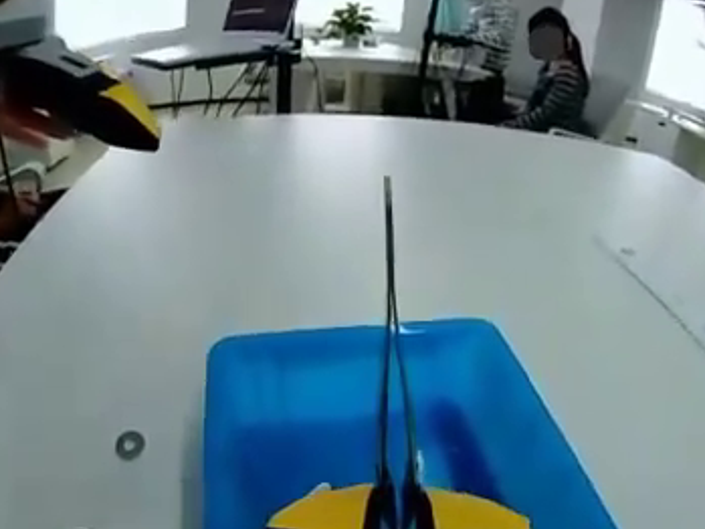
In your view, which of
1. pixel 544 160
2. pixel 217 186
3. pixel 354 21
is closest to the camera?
pixel 217 186

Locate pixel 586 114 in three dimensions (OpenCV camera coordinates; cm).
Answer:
(120.4, -82.4, 190.9)

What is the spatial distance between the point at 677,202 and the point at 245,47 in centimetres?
82.1

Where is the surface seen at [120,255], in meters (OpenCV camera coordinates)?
(-0.189, -0.010, 0.310)

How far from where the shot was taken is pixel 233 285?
0.284 metres

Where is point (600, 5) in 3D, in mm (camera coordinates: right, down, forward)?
(2234, -2544, 2991)

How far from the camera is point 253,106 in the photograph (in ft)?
12.342

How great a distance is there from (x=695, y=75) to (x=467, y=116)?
4312mm

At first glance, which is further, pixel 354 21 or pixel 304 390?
pixel 354 21

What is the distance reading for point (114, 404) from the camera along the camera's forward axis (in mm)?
191

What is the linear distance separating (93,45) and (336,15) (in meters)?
2.920

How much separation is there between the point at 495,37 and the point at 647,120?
1.670 metres

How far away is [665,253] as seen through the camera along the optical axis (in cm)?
38.1

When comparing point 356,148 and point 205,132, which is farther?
point 205,132

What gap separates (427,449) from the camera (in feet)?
0.593

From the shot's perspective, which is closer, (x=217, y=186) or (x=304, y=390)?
(x=304, y=390)

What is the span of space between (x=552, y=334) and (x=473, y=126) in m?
0.604

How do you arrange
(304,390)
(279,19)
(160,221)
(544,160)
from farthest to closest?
(279,19), (544,160), (160,221), (304,390)

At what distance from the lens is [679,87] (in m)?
3.863

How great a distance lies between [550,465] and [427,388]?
0.075 metres

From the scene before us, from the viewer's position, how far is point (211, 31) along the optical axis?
3.852 m

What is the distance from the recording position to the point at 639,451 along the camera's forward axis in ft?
0.571

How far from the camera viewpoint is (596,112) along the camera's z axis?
1.848 m
